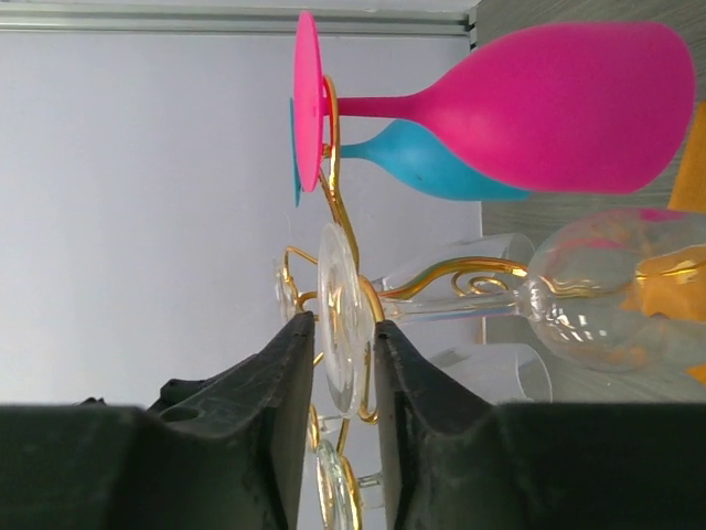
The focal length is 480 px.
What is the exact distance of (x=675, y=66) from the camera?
21.0 centimetres

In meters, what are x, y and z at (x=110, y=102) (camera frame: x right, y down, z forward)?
(-0.346, -0.233, 0.677)

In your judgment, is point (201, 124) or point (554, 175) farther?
point (201, 124)

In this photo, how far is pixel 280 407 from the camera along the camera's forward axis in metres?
0.07

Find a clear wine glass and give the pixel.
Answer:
[654, 289]

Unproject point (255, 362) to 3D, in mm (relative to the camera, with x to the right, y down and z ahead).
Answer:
(-20, 20, 100)

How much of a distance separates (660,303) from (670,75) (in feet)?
0.36

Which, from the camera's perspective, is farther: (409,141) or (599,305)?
(409,141)

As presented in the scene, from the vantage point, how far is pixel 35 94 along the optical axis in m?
0.65

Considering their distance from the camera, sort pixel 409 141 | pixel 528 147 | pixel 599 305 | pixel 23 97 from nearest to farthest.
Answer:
1. pixel 599 305
2. pixel 528 147
3. pixel 409 141
4. pixel 23 97

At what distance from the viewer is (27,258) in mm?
674

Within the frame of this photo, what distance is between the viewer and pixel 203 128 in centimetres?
71.3

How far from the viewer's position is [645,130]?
0.21m

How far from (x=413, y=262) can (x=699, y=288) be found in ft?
2.14

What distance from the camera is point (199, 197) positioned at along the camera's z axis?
72.4 cm

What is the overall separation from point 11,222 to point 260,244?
34.8 centimetres

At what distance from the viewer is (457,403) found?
7.9 centimetres

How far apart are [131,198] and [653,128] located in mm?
673
